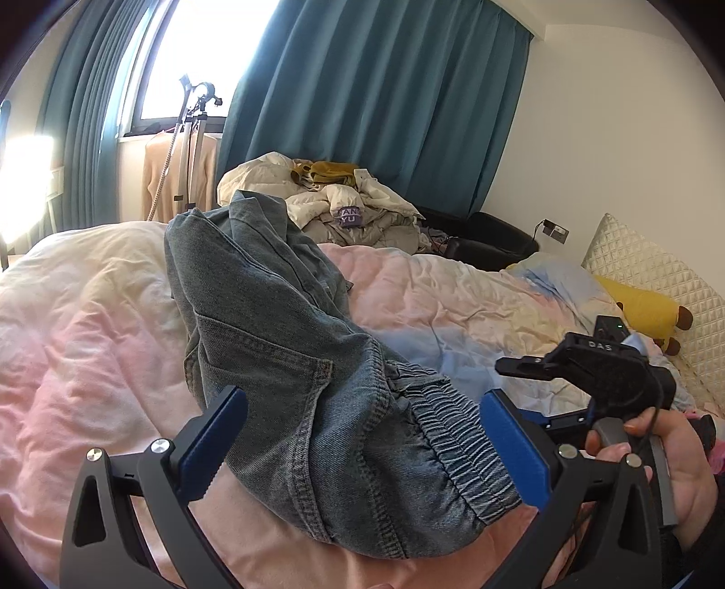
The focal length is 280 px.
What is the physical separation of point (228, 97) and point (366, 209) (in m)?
1.005

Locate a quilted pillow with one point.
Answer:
[639,258]

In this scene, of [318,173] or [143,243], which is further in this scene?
[318,173]

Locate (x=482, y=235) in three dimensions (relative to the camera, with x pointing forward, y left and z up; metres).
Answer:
(1.688, -0.806, 0.497)

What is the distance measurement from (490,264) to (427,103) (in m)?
1.010

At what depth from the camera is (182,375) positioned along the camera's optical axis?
231mm

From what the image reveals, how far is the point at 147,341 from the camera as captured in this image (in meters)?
0.240

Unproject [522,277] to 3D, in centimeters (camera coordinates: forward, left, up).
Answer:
(93.5, -61.8, 12.5)

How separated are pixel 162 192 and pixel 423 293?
1.346 metres

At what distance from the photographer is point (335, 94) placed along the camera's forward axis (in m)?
1.126

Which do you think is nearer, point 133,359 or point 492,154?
point 133,359

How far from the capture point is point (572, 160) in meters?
1.082

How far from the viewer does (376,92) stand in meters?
1.151

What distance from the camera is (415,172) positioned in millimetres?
1540

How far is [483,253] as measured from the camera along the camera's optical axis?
1121mm

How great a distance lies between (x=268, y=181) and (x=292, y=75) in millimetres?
656

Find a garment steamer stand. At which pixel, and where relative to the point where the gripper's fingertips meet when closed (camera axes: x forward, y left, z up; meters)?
(195, 136), offset (0.709, 0.698, 0.762)

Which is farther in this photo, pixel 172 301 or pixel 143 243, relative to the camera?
pixel 143 243

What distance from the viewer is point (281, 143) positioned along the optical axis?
3.923ft
